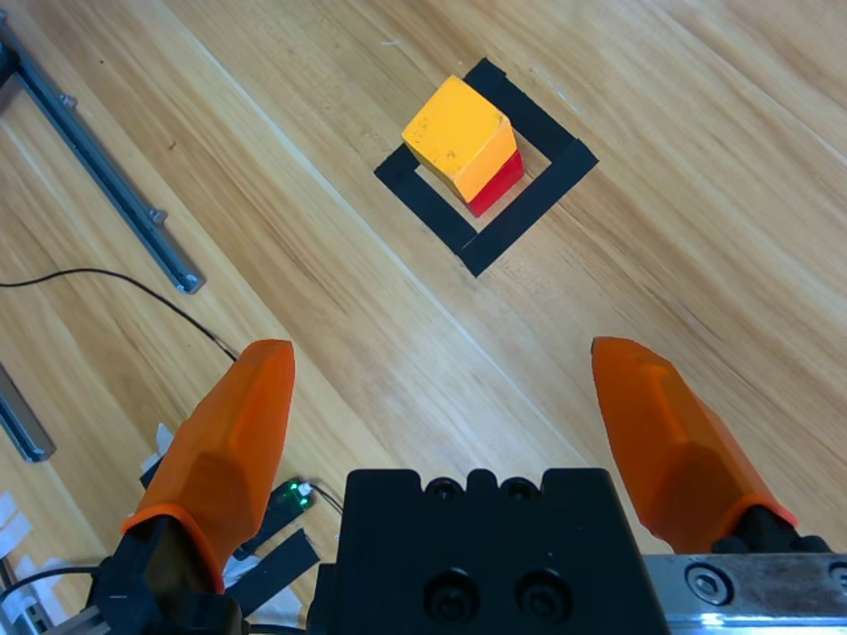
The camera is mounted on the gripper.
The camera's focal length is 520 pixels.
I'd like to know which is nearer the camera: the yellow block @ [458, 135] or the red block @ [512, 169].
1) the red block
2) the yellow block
2) the yellow block
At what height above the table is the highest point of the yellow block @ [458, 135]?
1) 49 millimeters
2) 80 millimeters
2) 80 millimeters
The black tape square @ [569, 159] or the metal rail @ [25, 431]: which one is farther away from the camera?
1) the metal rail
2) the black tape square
1) the metal rail
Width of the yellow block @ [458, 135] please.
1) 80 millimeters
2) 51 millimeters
2) 51 millimeters
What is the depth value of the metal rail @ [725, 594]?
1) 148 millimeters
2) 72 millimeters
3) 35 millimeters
2) 72 millimeters
